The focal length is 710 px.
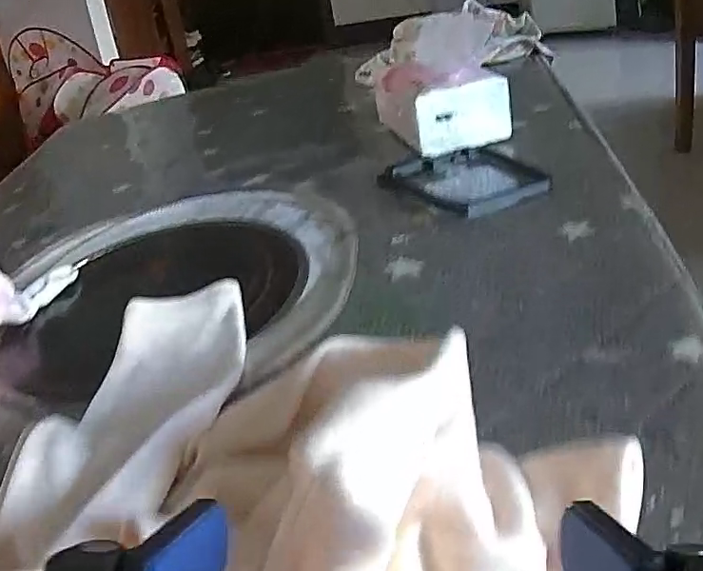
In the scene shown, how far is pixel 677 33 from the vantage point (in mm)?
1991

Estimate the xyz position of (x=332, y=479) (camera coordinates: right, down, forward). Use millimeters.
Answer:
(-6, 53, 191)

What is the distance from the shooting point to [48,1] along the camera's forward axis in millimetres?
3357

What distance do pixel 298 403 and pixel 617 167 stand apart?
1.169 feet

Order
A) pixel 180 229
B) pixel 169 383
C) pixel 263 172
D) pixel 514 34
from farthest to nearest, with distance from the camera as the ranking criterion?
pixel 514 34, pixel 263 172, pixel 180 229, pixel 169 383

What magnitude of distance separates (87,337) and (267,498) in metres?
0.27

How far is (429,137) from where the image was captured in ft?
1.89

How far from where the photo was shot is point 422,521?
202 millimetres

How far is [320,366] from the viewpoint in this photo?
30.0cm

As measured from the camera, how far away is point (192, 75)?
4066 mm

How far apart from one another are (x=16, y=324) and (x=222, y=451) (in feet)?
0.99

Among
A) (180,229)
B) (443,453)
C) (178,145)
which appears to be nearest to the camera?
(443,453)

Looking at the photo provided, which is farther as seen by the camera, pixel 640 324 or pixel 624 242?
pixel 624 242

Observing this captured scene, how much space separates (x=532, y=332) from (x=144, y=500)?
0.700 feet

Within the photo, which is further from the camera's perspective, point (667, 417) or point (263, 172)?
point (263, 172)

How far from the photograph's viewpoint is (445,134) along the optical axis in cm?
57.9

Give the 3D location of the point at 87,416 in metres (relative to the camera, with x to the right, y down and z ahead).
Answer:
(-0.146, 0.069, 0.365)

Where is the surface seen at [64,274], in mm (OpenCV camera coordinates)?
(-226, -11, 526)

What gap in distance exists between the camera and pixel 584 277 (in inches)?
15.53

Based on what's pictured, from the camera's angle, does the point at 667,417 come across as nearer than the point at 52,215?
Yes

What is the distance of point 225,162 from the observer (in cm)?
69.0

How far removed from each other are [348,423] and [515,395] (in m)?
0.14

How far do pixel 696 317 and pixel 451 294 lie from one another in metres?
0.14
